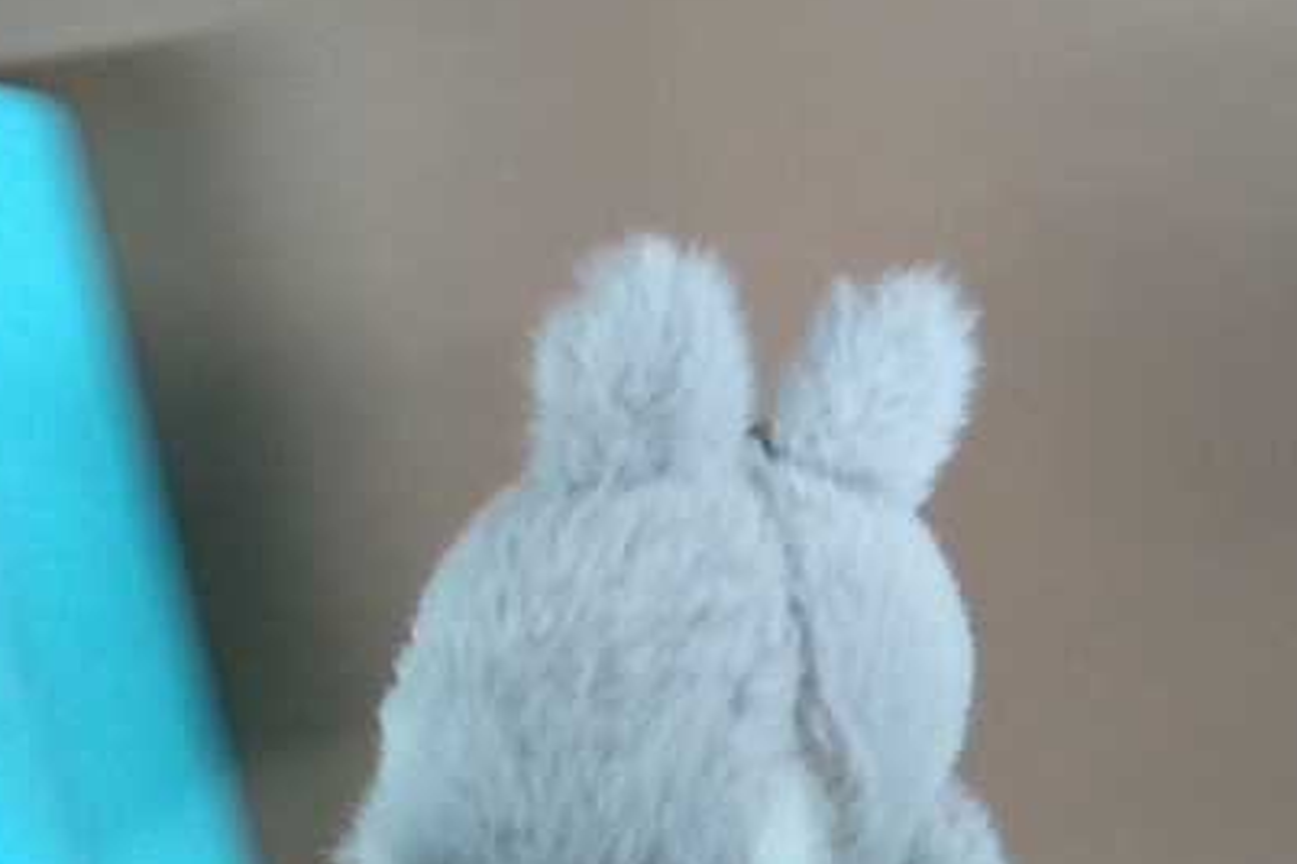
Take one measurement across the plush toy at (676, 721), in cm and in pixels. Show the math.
True span ≈ 6.2 cm
Edges: (382, 739), (967, 705)
Span in pixels = √((967 - 382)² + (739 - 705)²) = 586 px
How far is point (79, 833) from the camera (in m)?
0.309
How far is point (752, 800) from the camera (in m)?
0.120
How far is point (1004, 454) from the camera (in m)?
0.370
